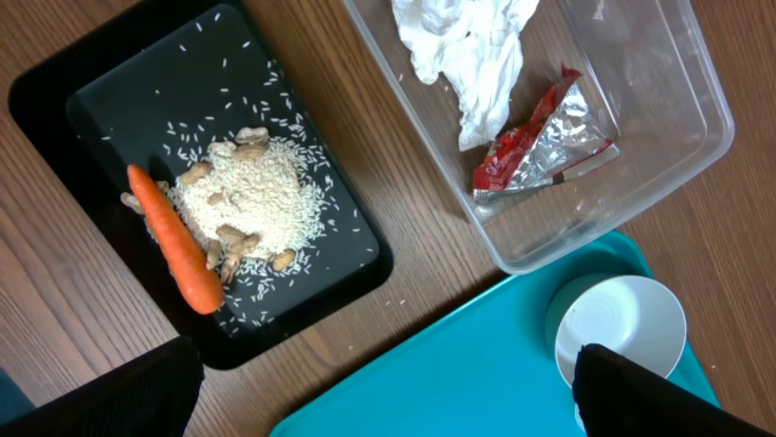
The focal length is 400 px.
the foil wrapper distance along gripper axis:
23.4 cm
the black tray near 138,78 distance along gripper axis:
26.2 cm
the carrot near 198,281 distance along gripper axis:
19.7 cm
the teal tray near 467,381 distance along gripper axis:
20.9 cm
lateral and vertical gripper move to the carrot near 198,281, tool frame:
Left: 15.8 cm / down: 11.6 cm
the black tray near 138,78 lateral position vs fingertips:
Left: 20.2 cm
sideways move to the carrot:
Left: 15.8 cm
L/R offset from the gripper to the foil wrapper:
Right: 12.7 cm
